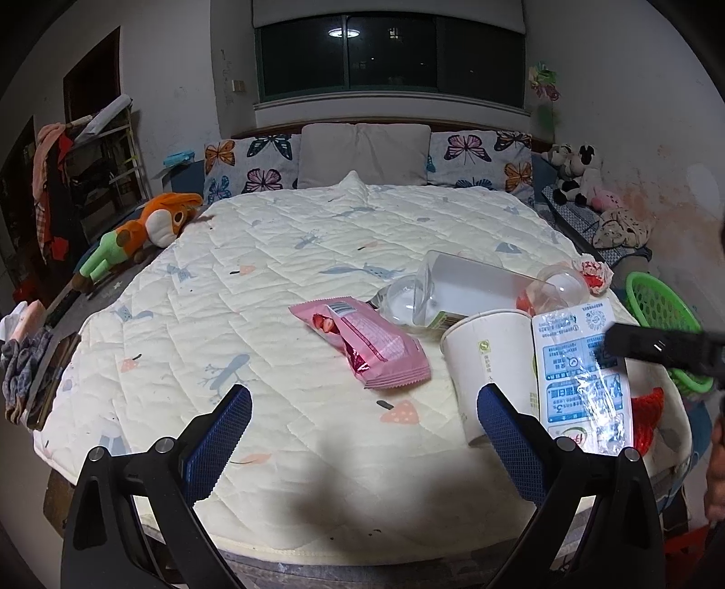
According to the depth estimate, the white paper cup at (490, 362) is 0.16 m from the camera.
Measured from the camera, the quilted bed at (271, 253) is 0.40 m away.
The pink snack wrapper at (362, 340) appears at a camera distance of 0.21 m.
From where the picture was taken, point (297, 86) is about 1.57 m away.
